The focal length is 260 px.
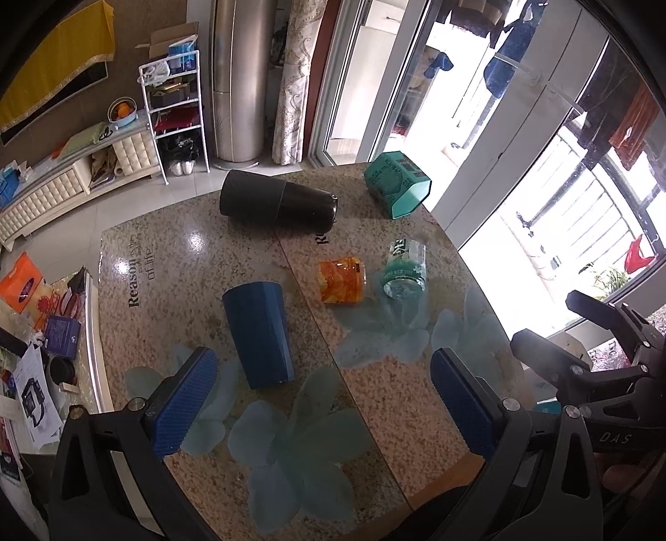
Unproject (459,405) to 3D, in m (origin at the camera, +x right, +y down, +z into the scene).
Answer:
(0.051, 0.050, 0.081)

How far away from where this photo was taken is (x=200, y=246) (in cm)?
37.1

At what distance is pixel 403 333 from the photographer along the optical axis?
0.36m

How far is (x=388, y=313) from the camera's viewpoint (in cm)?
37.8

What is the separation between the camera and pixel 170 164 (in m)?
1.35

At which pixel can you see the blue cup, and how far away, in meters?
[258,333], 0.266 meters

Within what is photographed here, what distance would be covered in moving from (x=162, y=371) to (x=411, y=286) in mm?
366

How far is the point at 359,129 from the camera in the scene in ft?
5.50

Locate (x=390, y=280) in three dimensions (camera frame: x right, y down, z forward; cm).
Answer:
(8.8, 0.5, 35.3)

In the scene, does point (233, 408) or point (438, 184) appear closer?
point (233, 408)

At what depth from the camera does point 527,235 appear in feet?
5.84

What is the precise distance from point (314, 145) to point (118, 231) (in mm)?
1558

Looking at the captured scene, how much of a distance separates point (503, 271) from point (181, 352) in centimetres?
202.1

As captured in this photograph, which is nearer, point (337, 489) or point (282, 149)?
point (337, 489)

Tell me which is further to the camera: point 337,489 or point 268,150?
point 268,150

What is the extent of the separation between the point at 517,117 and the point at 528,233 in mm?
1866

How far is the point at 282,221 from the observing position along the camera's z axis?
375 millimetres

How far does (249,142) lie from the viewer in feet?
4.71
